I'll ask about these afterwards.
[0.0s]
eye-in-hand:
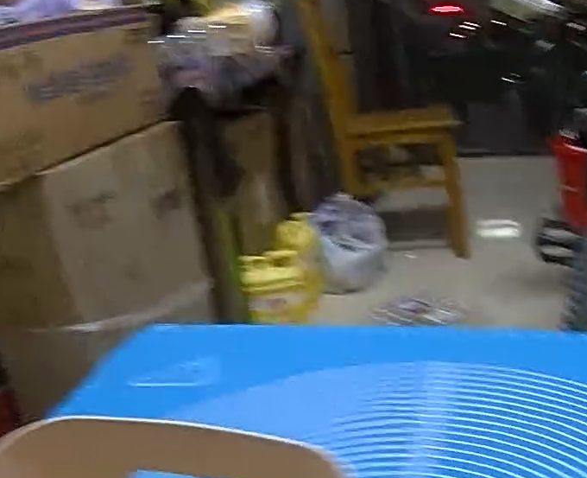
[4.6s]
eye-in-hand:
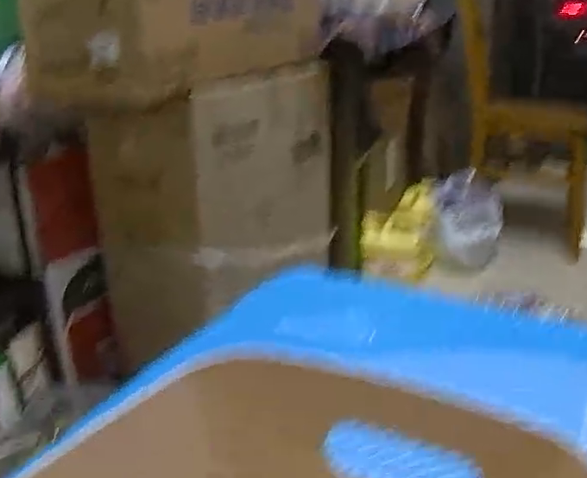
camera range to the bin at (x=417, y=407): 0.3 meters
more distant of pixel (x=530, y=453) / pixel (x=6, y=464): pixel (x=6, y=464)
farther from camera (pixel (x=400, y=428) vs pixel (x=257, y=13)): pixel (x=257, y=13)
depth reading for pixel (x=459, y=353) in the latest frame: 0.5 meters
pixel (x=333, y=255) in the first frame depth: 1.8 meters
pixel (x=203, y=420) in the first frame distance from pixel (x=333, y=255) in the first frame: 1.3 meters
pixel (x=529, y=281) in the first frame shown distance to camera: 1.7 meters
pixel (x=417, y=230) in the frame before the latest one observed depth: 2.3 meters
